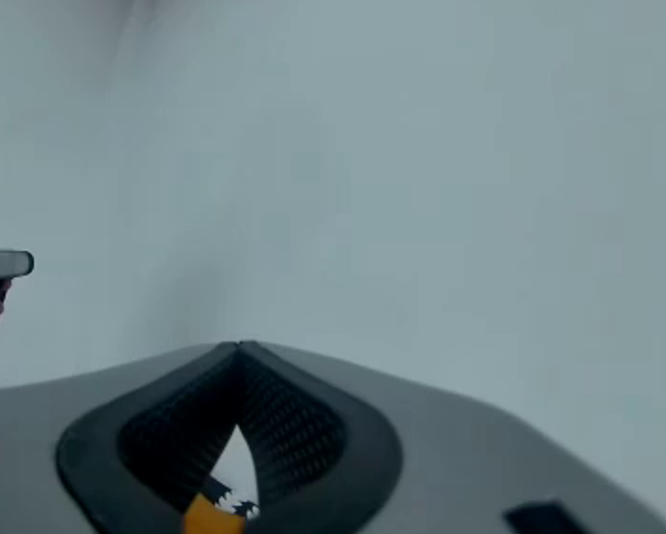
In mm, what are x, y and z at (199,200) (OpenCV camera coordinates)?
(-311, -151, 609)

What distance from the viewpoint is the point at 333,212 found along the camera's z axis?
48.8 cm

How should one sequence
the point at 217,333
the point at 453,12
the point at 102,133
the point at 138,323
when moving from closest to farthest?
the point at 453,12 < the point at 217,333 < the point at 138,323 < the point at 102,133

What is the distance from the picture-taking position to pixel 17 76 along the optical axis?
466 mm

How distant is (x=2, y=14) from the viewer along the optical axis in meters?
0.32

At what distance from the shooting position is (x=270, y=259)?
0.53 m

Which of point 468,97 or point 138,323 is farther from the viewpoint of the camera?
point 138,323

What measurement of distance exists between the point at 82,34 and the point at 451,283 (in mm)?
1578

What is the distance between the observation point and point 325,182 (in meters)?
0.49

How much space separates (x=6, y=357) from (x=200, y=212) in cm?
92.5

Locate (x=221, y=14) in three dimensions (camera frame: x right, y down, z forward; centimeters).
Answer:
(-29.6, -78.0, 62.3)

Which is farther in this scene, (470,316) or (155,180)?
(155,180)

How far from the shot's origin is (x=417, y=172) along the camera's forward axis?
436 mm

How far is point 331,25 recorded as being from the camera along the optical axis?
0.49m

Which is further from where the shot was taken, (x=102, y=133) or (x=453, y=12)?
(x=102, y=133)

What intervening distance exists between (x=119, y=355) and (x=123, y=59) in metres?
1.20

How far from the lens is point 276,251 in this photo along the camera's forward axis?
0.53m

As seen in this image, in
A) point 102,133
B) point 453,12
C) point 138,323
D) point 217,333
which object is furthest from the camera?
point 102,133

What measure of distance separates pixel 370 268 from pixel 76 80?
131.5cm

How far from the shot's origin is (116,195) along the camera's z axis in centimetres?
76.6

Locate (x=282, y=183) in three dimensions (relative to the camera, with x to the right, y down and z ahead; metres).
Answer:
(-0.093, -0.158, 0.526)

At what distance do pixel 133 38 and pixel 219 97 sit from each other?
2.742 feet

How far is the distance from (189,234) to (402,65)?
57.6 centimetres
